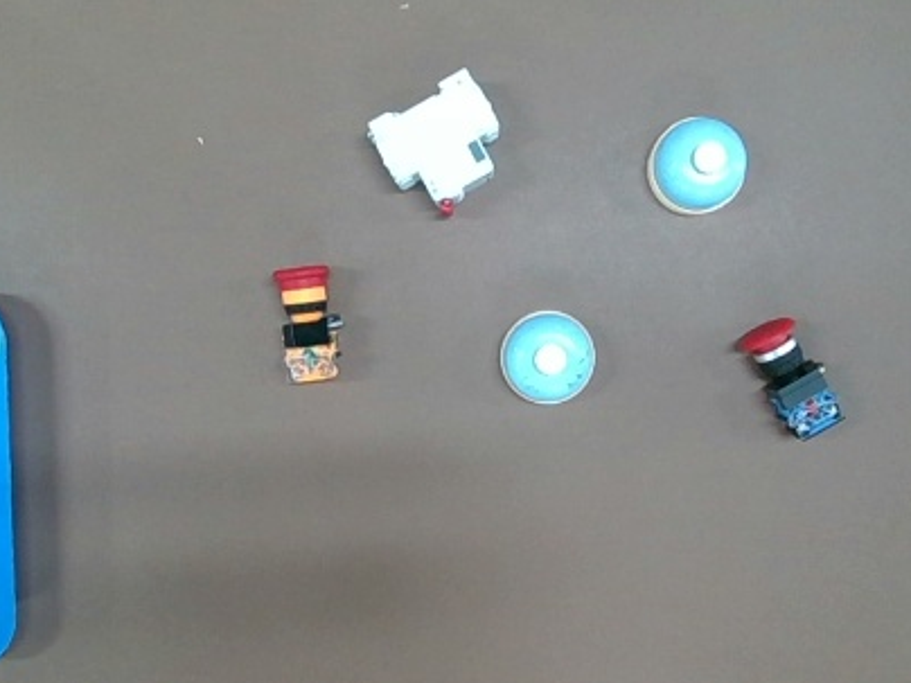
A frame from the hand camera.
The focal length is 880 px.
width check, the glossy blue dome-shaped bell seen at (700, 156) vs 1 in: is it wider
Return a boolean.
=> true
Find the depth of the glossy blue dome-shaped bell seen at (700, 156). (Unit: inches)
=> 21.9 in
